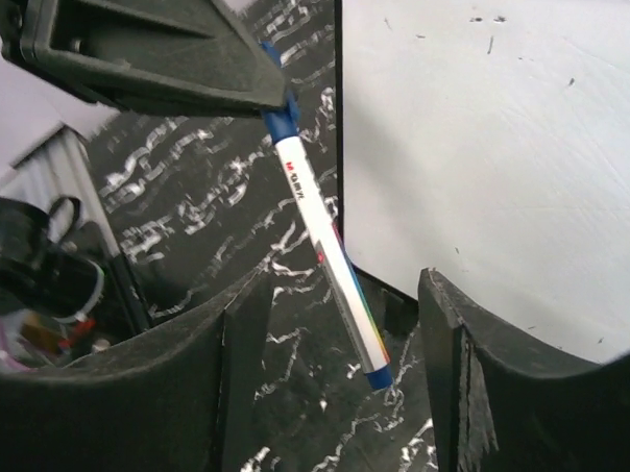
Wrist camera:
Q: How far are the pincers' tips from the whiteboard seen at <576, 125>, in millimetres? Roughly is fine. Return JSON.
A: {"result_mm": 129}
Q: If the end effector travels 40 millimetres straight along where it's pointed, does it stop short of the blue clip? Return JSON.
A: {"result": true}
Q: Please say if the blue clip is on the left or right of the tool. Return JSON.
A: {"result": "left"}
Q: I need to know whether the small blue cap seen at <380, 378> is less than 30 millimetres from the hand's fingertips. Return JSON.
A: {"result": false}
